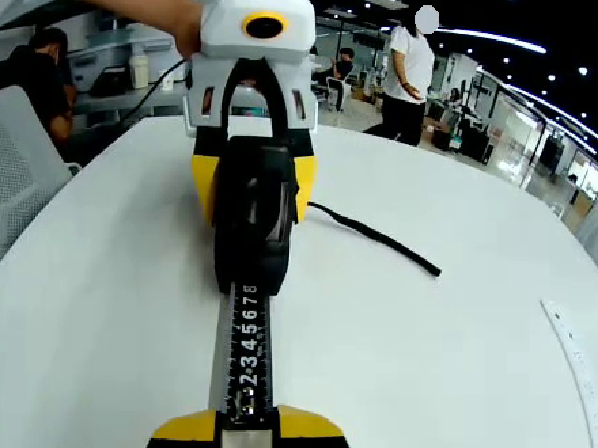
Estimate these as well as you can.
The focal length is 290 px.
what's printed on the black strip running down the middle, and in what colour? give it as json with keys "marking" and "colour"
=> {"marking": "ruler numbers and tick marks", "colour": "white"}
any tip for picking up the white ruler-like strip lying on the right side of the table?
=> slide it to the table edge, then grip it
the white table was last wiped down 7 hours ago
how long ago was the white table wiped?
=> 7 hours ago
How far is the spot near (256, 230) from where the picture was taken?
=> Around 157 mm.
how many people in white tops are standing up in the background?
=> just one
